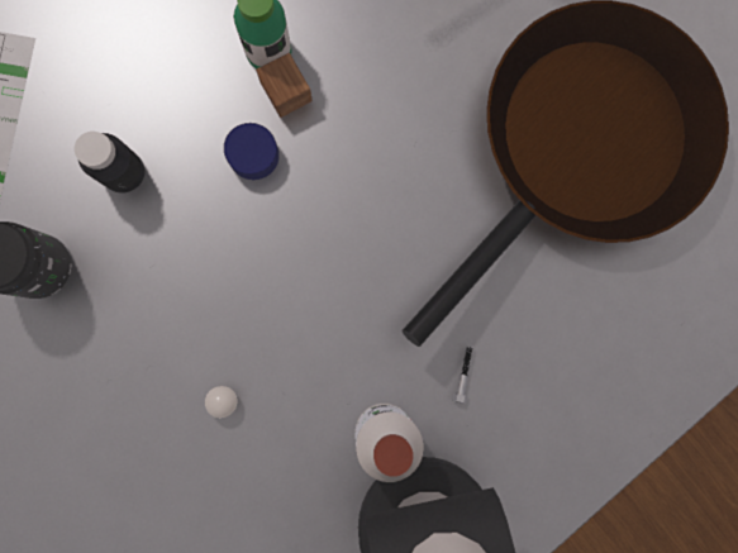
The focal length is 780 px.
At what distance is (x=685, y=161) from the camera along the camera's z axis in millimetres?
773

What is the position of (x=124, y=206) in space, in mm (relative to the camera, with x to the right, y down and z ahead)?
(-232, -67, 762)

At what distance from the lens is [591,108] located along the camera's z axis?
30.70 inches

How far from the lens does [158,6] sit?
2.558ft

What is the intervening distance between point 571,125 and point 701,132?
0.130 meters

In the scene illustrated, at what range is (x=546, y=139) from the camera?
0.776 m

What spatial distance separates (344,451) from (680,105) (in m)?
0.483

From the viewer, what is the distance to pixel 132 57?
0.775m

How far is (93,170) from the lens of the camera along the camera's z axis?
69.1 centimetres

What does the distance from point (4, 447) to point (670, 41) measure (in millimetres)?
741

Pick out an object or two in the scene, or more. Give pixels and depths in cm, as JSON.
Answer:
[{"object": "cylinder", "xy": [251, 151], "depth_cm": 74.1}, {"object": "pan", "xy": [595, 134], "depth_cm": 77.7}, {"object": "bottle", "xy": [261, 24], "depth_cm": 68.0}, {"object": "ball", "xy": [220, 401], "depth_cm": 72.1}]

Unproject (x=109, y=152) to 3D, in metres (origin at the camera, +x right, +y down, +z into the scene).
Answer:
(-0.218, -0.105, 0.676)

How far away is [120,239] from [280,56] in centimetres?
23.1

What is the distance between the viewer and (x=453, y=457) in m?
0.751

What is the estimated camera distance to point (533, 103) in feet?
2.554
